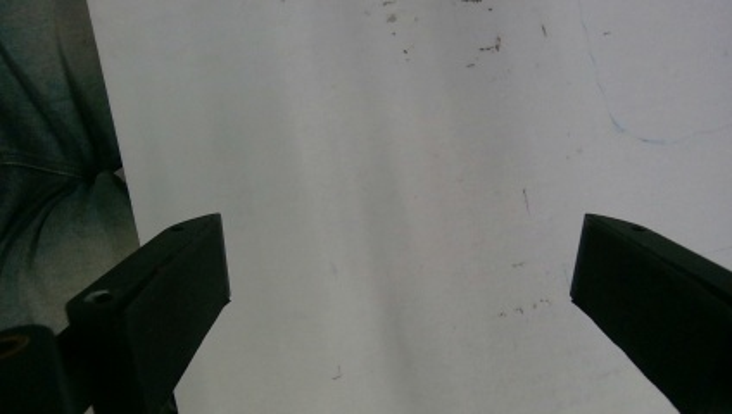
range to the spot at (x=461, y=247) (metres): 0.229
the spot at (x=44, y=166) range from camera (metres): 0.353
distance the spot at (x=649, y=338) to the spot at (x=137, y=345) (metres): 0.096
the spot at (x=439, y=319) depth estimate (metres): 0.227
